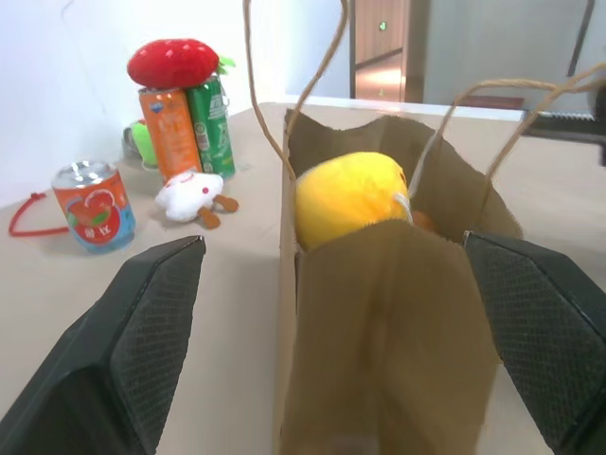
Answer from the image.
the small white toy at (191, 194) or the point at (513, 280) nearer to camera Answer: The point at (513, 280)
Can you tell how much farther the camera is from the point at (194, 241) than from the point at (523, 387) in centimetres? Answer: 2 cm
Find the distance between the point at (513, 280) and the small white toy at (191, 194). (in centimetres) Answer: 40 cm
